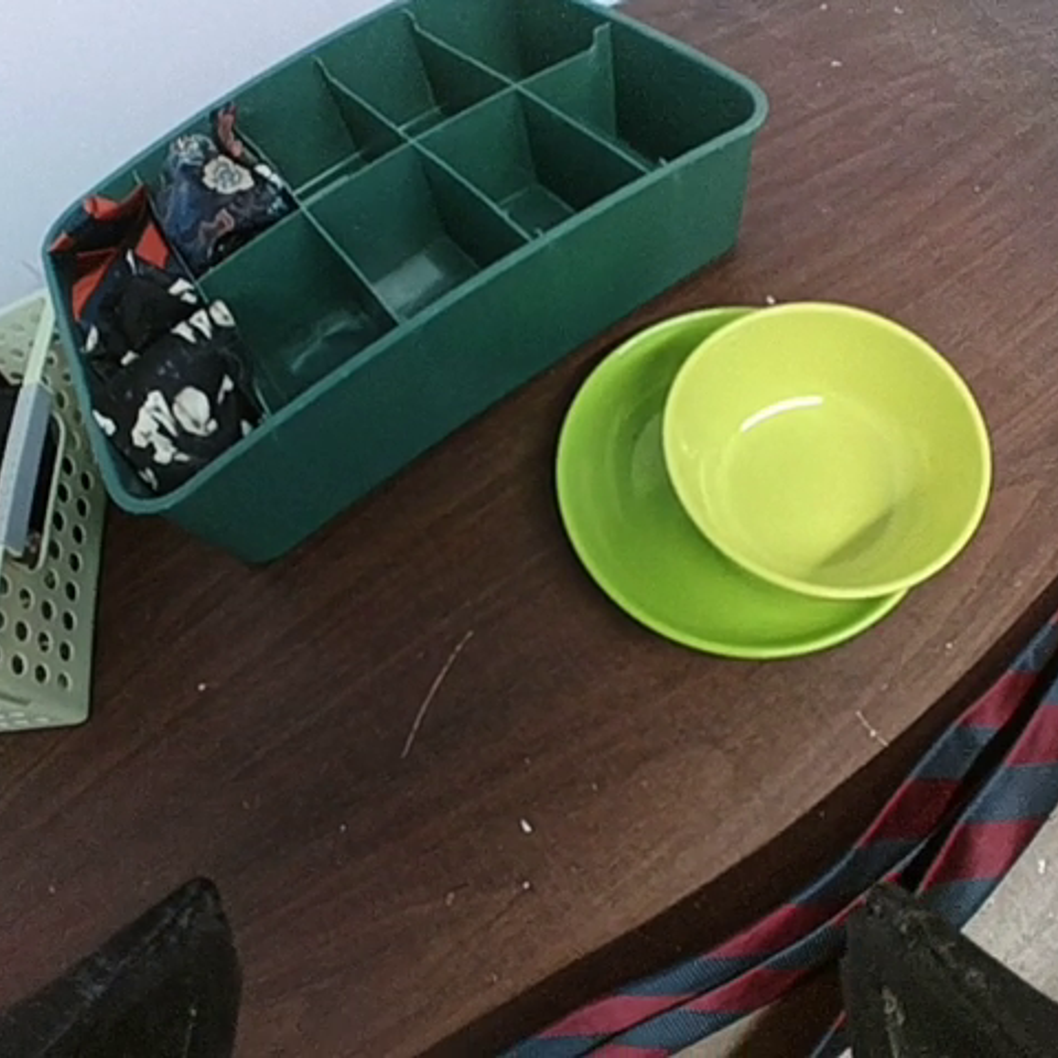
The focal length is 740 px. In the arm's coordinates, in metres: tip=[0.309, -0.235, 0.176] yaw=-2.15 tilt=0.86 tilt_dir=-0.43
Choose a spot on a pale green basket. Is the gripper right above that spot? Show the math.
Pale green basket: at (31, 649)
Going straight down, the gripper lands at: (618, 891)
Gap right in the picture ≈ -0.239 m
Gap up in the picture ≈ 0.079 m
Picture right, in the arm's axes = (cos(yaw), sin(yaw)) = (cos(-2.15), sin(-2.15)) = (-0.547, -0.837)
Picture up, in the arm's axes = (-sin(yaw), cos(yaw)) = (0.837, -0.547)
Move = gap right × picture right + gap up × picture up = -0.239 × (-0.547, -0.837) + 0.079 × (0.837, -0.547) = (0.197, 0.157) m
Goal = tip + move = (0.309, -0.235) + (0.197, 0.157) = (0.506, -0.078) m
Distance to move = √(0.197² + 0.157²) = 0.252 m
Lined up (within 0.02 m)? 0.252 ≥ 0.02, so no
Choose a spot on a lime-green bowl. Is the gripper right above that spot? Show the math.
Lime-green bowl: at (825, 439)
Going straight down, the gripper lands at: (618, 891)
Gap right in the picture ≈ 0.087 m
Gap up in the picture ≈ 0.162 m
Picture right, in the arm's axes = (cos(yaw), sin(yaw)) = (cos(-2.15), sin(-2.15)) = (-0.547, -0.837)
Picture up, in the arm's axes = (-sin(yaw), cos(yaw)) = (0.837, -0.547)
Move = gap right × picture right + gap up × picture up = 0.087 × (-0.547, -0.837) + 0.162 × (0.837, -0.547) = (0.088, -0.161) m
Goal = tip + move = (0.309, -0.235) + (0.088, -0.161) = (0.397, -0.396) m
Distance to move = √(0.088² + (-0.161)²) = 0.183 m
Lined up (within 0.02 m)? 0.183 ≥ 0.02, so no
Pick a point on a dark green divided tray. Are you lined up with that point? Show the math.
Dark green divided tray: at (510, 170)
Going straight down, the gripper lands at: (618, 891)
Gap right in the picture ≈ -0.039 m
Gap up in the picture ≈ 0.334 m
Picture right, in the arm's axes = (cos(yaw), sin(yaw)) = (cos(-2.15), sin(-2.15)) = (-0.547, -0.837)
Picture up, in the arm's axes = (-sin(yaw), cos(yaw)) = (0.837, -0.547)
Move = gap right × picture right + gap up × picture up = -0.039 × (-0.547, -0.837) + 0.334 × (0.837, -0.547) = (0.301, -0.150) m
Goal = tip + move = (0.309, -0.235) + (0.301, -0.150) = (0.610, -0.385) m
Distance to move = √(0.301² + (-0.150)²) = 0.336 m
Lined up (within 0.02 m)? 0.336 ≥ 0.02, so no
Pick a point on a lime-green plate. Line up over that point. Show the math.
Lime-green plate: at (642, 549)
Going straight down, the gripper lands at: (618, 891)
Gap right in the picture ≈ 0.012 m
Gap up in the picture ≈ 0.124 m
Picture right, in the arm's axes = (cos(yaw), sin(yaw)) = (cos(-2.15), sin(-2.15)) = (-0.547, -0.837)
Picture up, in the arm's axes = (-sin(yaw), cos(yaw)) = (0.837, -0.547)
Move = gap right × picture right + gap up × picture up = 0.012 × (-0.547, -0.837) + 0.124 × (0.837, -0.547) = (0.097, -0.078) m
Goal = tip + move = (0.309, -0.235) + (0.097, -0.078) = (0.406, -0.313) m
Distance to move = √(0.097² + (-0.078)²) = 0.124 m
Lined up already (within 0.02 m)? 0.124 ≥ 0.02, so no
